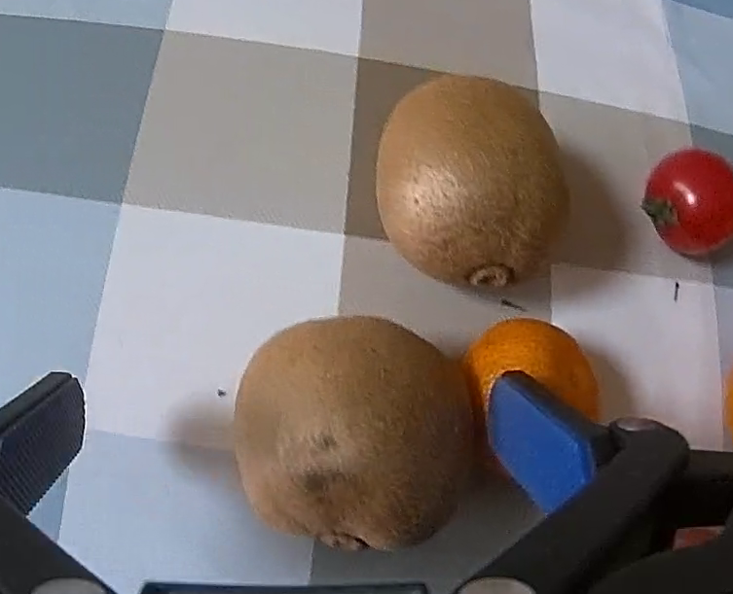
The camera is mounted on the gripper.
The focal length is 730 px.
spatial distance the kiwi at (348, 445) to the point at (118, 50)	146 millimetres.
viewer distance to the point at (566, 194)	182 millimetres.
the point at (118, 50) vs the kiwi at (348, 445) nearer	The kiwi at (348, 445).
which farther the point at (307, 180) vs the point at (424, 148)	The point at (307, 180).
distance from the point at (424, 148) to the point at (566, 194)	40 millimetres.
closest to lens, the point at (561, 0) or the point at (703, 422)	The point at (703, 422).
lens-to-point at (41, 75) distance	201 millimetres.
